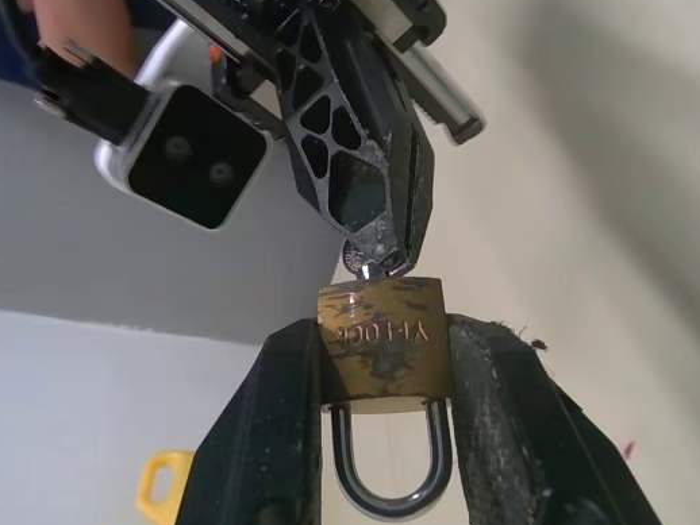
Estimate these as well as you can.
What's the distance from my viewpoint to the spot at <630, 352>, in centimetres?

17.0 centimetres

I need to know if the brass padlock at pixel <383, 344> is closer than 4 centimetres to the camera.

No

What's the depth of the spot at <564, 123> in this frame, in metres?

0.229 metres

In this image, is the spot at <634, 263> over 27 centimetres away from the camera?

No

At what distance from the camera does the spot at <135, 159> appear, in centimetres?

17.0 centimetres

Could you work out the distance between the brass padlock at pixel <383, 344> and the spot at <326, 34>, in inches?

2.9 inches

